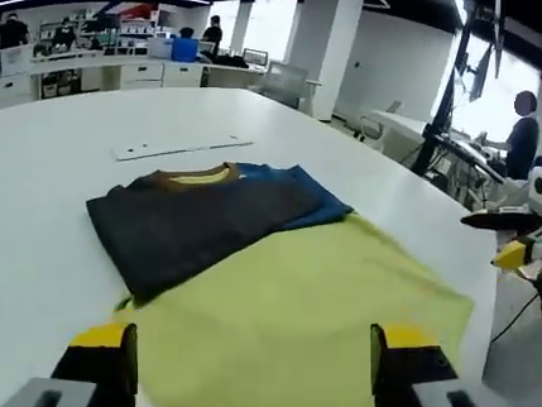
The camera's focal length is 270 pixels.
**Question:** In this picture, how far from the camera is the point at <44, 324>? Use centimetres. Digits only.
**Answer:** 14

**Question:** What's the camera's distance to the point at <252, 216>? Use centimetres. Digits only.
**Answer:** 33

**Question:** Looking from the camera, how much further away is the point at <367, 220> than the point at <99, 286>? Use centimetres. Digits only.
**Answer:** 19

**Question:** Find the real distance, not the image one, between the point at <252, 216> and the point at <44, 324>. Use centimetres. Digits only.
**Answer:** 26

**Question:** Less than 100 cm from the camera: is that where the point at <257, 152> is?
**Answer:** Yep

**Question:** For this image, determine the depth of the point at <272, 111>. Use centimetres. Digits only.
**Answer:** 89

**Question:** what is distance between the point at <272, 111> and the point at <367, 220>
Use centimetres. Digits only.
**Answer:** 62

**Question:** Between the point at <257, 152> and the point at <312, 271>, what's the distance? Use centimetres. Digits only.
**Answer:** 31

